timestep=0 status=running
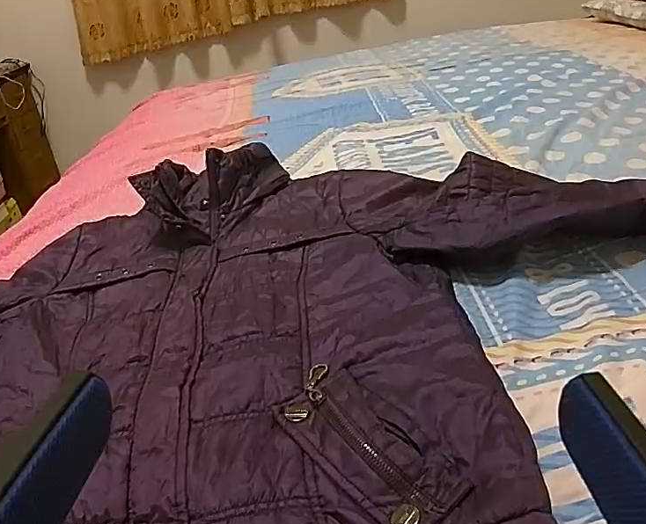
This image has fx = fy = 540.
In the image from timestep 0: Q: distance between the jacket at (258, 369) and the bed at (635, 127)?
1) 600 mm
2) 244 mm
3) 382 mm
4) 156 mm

1

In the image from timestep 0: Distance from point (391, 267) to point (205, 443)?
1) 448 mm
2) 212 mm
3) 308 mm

2

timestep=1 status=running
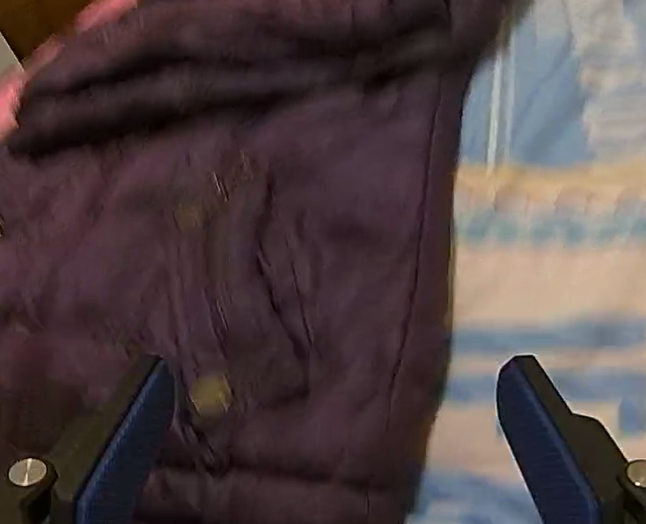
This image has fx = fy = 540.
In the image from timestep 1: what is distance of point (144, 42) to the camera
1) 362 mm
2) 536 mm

1

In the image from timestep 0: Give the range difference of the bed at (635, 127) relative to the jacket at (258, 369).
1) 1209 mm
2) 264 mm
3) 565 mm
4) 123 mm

2

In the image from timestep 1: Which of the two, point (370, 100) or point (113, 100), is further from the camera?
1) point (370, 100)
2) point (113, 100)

2

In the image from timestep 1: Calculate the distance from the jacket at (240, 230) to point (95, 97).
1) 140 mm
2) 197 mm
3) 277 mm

2

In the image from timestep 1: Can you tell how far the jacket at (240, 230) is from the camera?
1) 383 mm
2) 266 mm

2

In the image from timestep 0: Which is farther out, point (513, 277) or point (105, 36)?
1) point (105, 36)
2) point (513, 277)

1

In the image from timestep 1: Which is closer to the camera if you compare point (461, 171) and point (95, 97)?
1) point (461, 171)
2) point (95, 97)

1

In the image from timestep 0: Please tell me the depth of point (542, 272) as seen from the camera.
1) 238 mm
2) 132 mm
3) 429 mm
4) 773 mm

3

